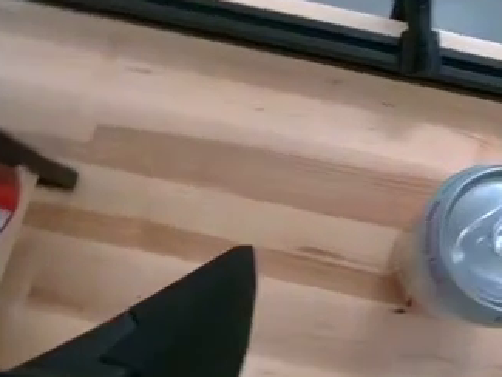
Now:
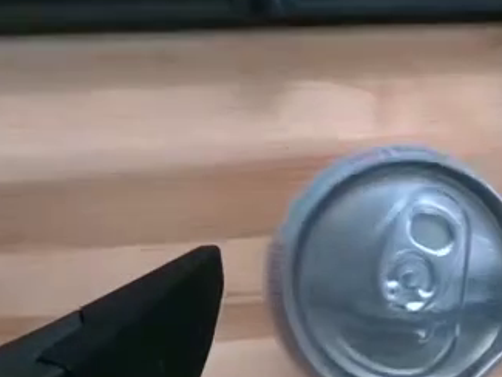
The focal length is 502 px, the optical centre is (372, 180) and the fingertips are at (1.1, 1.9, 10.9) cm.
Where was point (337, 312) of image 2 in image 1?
[465, 246]
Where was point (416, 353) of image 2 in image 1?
out of view
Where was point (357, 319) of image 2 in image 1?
[475, 252]
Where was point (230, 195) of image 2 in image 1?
[361, 189]
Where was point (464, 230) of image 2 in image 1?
out of view
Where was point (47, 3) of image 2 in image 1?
[274, 28]
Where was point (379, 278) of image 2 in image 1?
[493, 233]
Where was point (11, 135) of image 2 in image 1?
[223, 108]
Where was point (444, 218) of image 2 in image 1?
out of view
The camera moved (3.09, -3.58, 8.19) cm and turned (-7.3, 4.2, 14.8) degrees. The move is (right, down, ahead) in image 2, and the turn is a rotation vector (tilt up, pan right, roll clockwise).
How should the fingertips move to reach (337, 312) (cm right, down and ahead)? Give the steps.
Same point in image 1: (465, 246)
Lens distortion: small
Corrected for the turn = (465, 246) rotated by (7.3, -4.2, -14.8) degrees = (433, 161)
Shift in y = 161 - 312 = -151 px
Pixels from centre = 161 - 180 = -19 px
Depth = (focal length · move down - pixels from centre · move ahead) / shift = (502 · (-3.58) - (-19) · 8.19) / (-151) = (-1797.16 - (-155.61)) / (-151) = -1641.55 / (-151) = 10.9 cm
Right of the camera = (x - centre x) · depth / focal length = (337 - 372) · 10.9 / 502 = -0.8 cm
Down from the camera = (y - centre y) · depth / focal length = (312 - 180) · 10.9 / 502 = 2.9 cm
Offset = (right, down, depth) - fingertips = (-0.8, 2.9, 10.9) - (1.1, 1.9, 10.9) = (-1.9, 1.0, 0.0) cm
Between the fingers? yes
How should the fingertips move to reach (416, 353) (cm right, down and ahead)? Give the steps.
Same point in image 1: out of view, so can't triangulate
Estimated depth ≈ 10.8 cm
Right of the camera = (x - centre x) · depth / focal length = (416 - 372) · 10.8 / 502 = 0.9 cm
Down from the camera = (y - centre y) · depth / focal length = (353 - 180) · 10.8 / 502 = 3.7 cm
Offset = (right, down, depth) - fingertips = (0.9, 3.7, 10.8) - (1.1, 1.9, 10.9) = (-0.2, 1.8, -0.1) cm
Between the fingers? maybe
